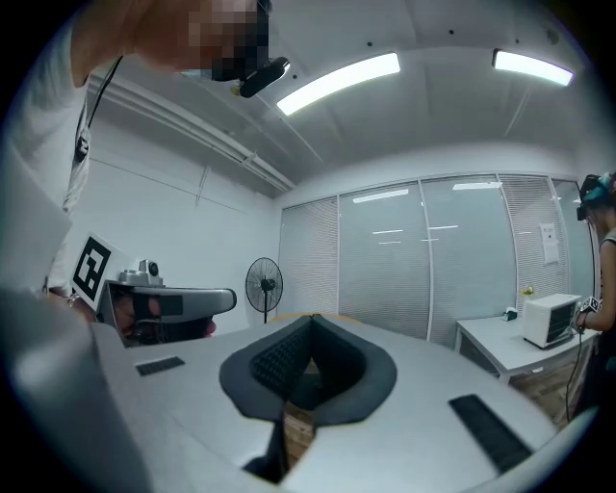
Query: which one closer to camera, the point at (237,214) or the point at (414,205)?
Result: the point at (414,205)
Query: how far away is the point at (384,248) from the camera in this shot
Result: approx. 5.3 feet
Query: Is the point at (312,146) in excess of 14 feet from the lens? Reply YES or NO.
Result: NO
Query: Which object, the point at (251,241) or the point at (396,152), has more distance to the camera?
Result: the point at (251,241)
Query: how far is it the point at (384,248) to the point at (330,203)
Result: approx. 3.3 feet
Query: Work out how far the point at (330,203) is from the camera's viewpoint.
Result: approx. 6.8 feet
